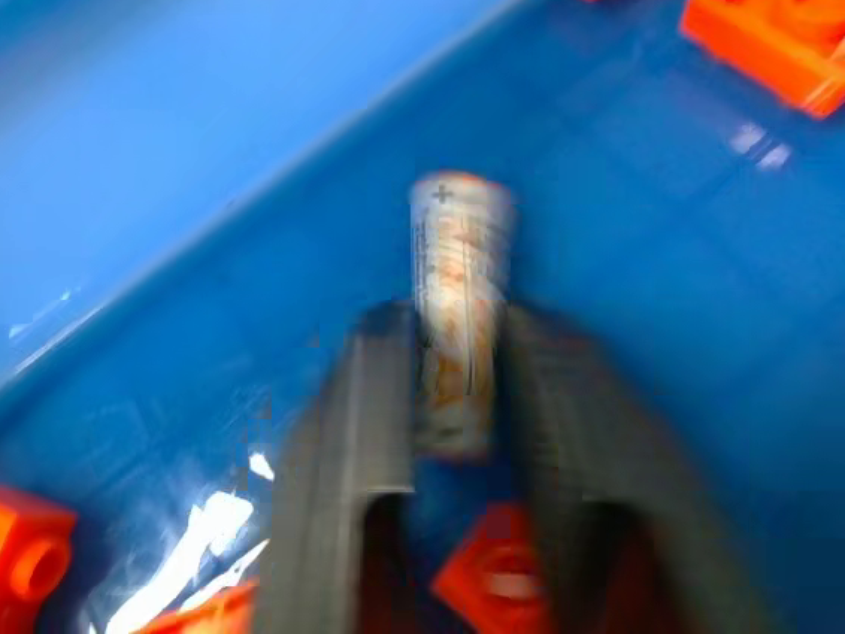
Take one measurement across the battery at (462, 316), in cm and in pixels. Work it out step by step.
Real size ≈ 4.9 cm
Opposite edges: (462, 172), (462, 458)
Apparent size = 458 − 172 = 286 px
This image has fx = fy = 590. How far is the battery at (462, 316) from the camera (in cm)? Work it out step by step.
Distance from the camera = focal length × real size ÷ apparent size = 590 × 4.9 ÷ 286 = 10.1 cm
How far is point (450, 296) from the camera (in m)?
0.09
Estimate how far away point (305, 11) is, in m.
0.11
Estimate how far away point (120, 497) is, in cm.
11.2
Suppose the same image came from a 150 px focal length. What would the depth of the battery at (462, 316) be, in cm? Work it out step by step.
Distance from the camera = focal length × real size ÷ apparent size = 150 × 4.9 ÷ 286 = 2.6 cm
